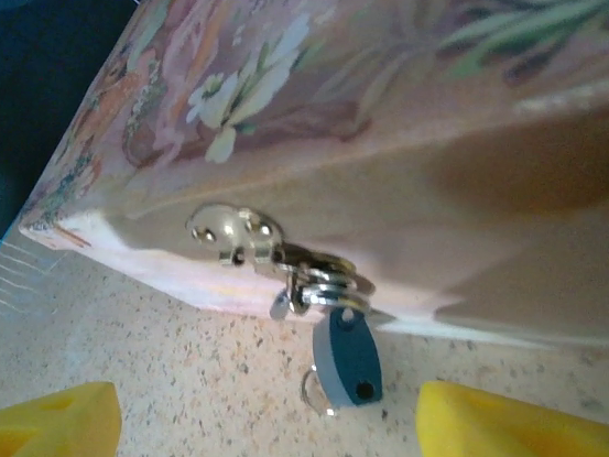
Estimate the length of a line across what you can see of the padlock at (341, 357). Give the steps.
Real size: about 1.7 cm
Opposite edges: (314, 364), (377, 350)
Size in the image = sqrt((377 - 314)^2 + (364 - 350)^2) = 65 px
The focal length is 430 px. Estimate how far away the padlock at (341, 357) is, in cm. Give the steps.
Depth = focal length * real size / size in the image = 430 * 1.7 / 65 = 11.2 cm
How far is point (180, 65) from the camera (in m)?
0.115
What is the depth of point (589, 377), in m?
0.095
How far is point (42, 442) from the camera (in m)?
0.067
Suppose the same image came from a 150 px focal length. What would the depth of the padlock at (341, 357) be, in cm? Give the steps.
Depth = focal length * real size / size in the image = 150 * 1.7 / 65 = 3.9 cm
